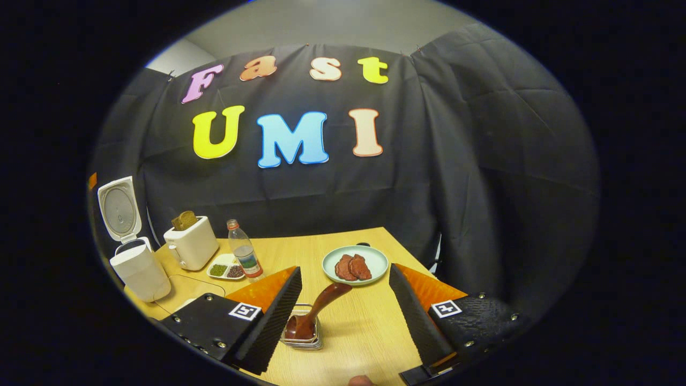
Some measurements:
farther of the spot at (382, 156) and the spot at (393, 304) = spot at (382, 156)
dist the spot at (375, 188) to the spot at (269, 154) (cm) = 57.2
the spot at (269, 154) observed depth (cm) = 78.0
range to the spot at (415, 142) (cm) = 82.8
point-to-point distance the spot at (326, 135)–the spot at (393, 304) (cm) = 81.8
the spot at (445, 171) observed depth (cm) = 72.8
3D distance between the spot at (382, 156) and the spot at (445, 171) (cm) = 33.2
